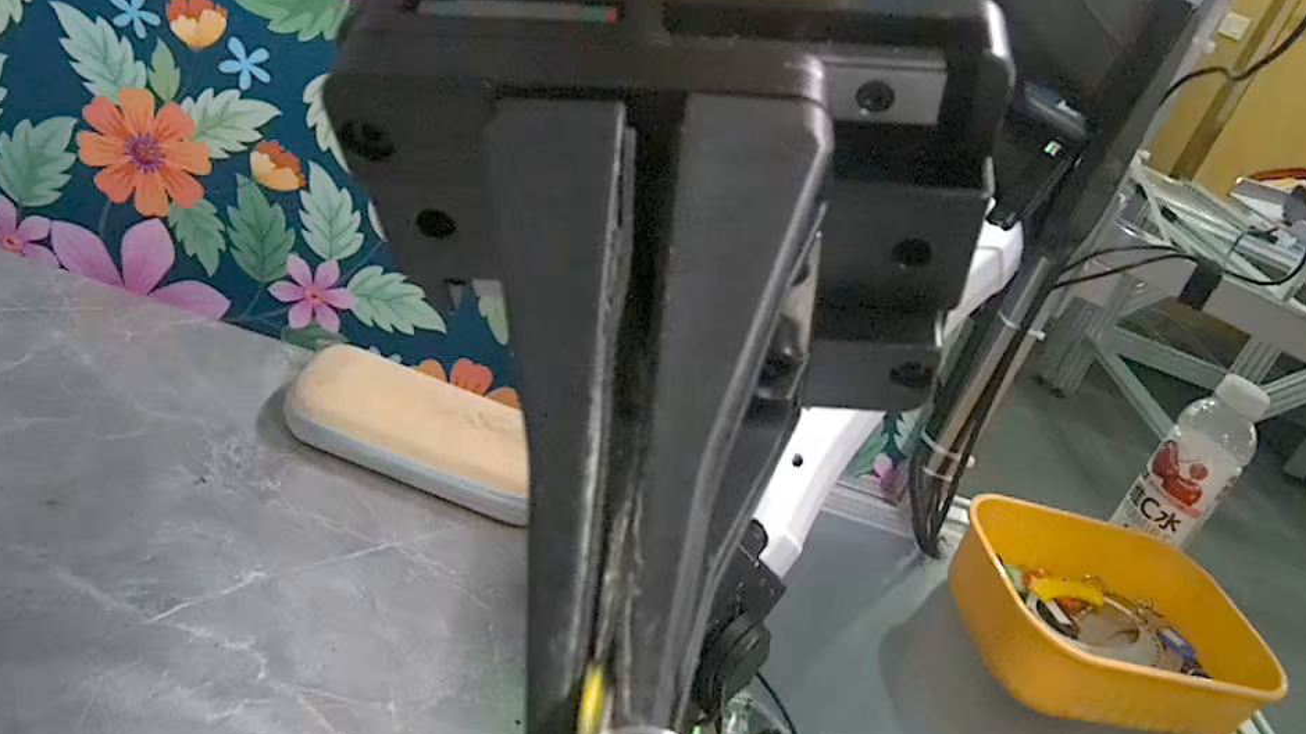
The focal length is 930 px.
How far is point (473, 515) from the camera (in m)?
0.590
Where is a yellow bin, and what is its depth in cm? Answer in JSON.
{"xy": [1064, 681], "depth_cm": 62.5}
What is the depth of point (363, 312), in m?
0.729
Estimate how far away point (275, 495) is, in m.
0.540
